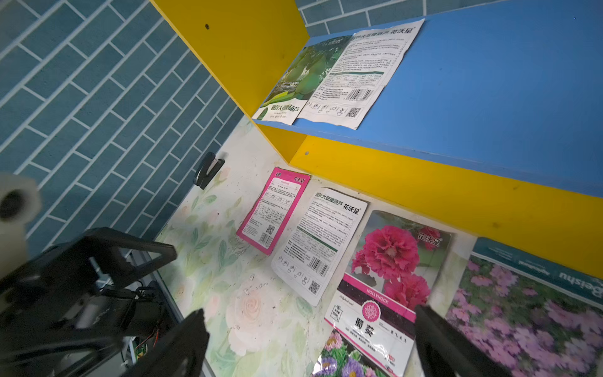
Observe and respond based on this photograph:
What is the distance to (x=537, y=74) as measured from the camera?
182 mm

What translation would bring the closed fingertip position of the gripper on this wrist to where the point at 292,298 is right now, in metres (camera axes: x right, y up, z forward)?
(-0.020, -0.106, 0.251)

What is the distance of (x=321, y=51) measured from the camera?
361mm

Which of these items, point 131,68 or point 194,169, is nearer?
point 131,68

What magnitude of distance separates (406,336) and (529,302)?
0.128m

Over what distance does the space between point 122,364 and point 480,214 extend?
71.9cm

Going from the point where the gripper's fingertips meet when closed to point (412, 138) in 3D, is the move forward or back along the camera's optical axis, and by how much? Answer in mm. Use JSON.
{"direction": "forward", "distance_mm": 116}

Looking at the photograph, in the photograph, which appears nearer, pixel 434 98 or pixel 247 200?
pixel 434 98

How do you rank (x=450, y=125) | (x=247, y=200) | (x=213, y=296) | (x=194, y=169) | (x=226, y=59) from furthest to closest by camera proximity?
1. (x=194, y=169)
2. (x=247, y=200)
3. (x=213, y=296)
4. (x=226, y=59)
5. (x=450, y=125)

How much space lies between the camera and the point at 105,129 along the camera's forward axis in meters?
0.547

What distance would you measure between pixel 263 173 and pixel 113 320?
382mm

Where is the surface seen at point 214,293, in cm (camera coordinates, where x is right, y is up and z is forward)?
(-18.3, -18.6, 42.9)

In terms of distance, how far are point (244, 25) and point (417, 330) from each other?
41.2 centimetres

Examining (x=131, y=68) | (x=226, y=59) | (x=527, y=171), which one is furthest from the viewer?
(x=131, y=68)

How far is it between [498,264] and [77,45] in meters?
0.864

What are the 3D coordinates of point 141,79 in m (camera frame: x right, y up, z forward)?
(-0.440, 0.293, 0.572)

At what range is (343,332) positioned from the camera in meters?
0.288

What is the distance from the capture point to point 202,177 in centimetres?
62.6

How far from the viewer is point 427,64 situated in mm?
245

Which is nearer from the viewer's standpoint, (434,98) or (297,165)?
(434,98)

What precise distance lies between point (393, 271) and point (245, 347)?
262 mm

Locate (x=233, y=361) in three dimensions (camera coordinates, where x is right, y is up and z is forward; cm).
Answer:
(-11.6, -25.3, 34.5)

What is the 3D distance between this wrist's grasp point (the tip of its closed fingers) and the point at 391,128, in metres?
0.201

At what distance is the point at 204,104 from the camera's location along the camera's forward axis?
0.700 metres

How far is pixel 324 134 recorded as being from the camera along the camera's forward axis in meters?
0.280

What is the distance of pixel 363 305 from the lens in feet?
0.957

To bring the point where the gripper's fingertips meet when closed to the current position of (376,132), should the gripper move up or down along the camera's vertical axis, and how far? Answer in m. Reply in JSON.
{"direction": "up", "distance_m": 0.115}
